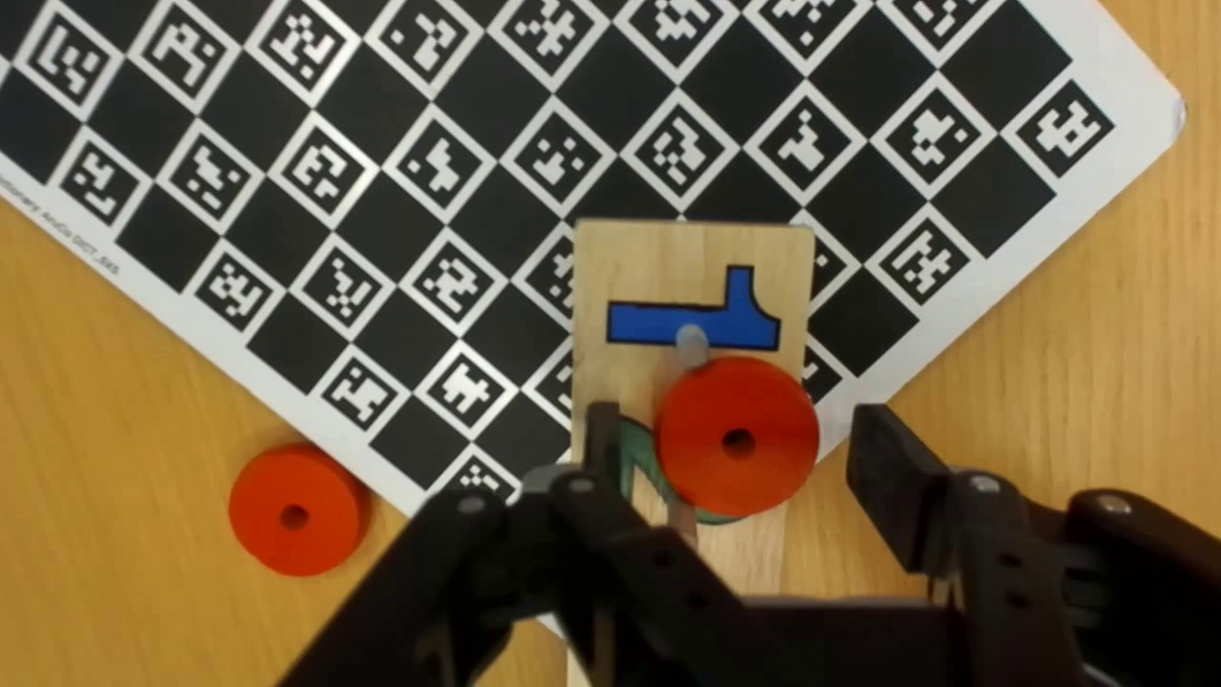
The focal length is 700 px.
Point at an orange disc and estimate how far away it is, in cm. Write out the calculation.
Location: (735, 427)
Edges: (665, 472), (809, 400)
Span in the image = √((809 − 665)² + (472 − 400)²) = 161 px
True span ≈ 3.6 cm
Distance = focal length × true span / span in the image = 700 × 3.6 / 161 = 15.7 cm
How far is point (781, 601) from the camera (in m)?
0.098
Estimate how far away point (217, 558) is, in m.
0.202
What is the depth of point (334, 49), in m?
0.159
